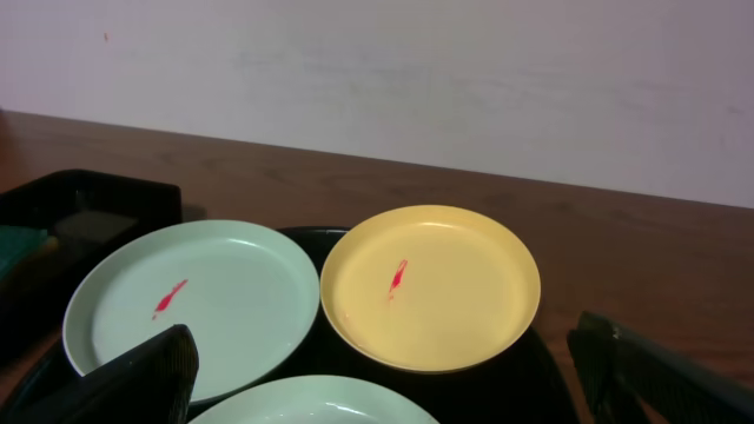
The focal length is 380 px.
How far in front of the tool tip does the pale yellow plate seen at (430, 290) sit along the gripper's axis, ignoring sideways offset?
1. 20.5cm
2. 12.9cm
1. 20.5cm
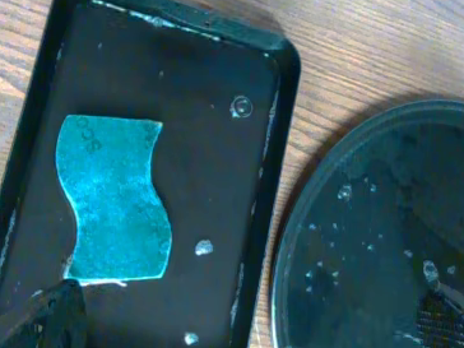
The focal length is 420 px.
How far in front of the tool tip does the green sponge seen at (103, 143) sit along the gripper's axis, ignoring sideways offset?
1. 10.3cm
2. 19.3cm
2. 19.3cm
